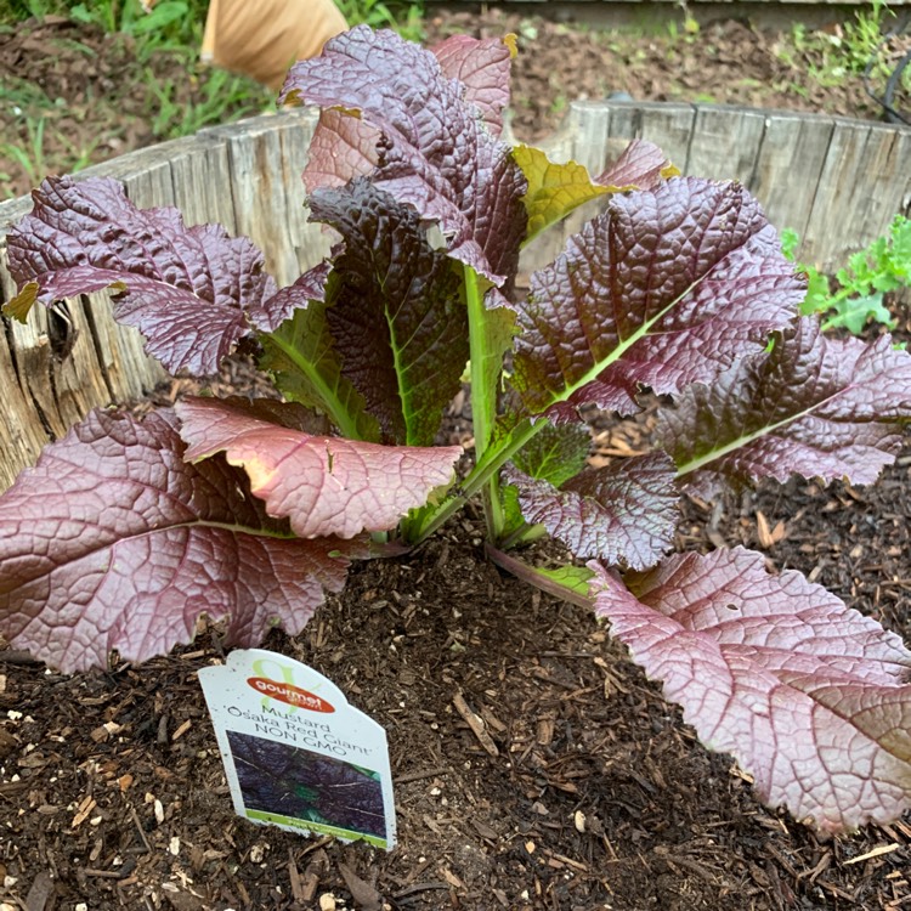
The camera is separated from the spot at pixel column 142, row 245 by 0.490 metres.
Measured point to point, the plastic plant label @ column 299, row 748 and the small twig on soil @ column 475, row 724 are 0.082 metres apart.
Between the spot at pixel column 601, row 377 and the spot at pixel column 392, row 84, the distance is 0.119 metres.
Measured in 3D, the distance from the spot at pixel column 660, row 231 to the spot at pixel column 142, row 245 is 0.174 metres.
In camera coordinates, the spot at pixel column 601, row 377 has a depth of 0.493 metres.
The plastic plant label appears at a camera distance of 0.460 metres.
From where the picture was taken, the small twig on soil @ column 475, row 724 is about 0.519 metres away.
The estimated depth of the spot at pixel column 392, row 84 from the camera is 0.458 metres.
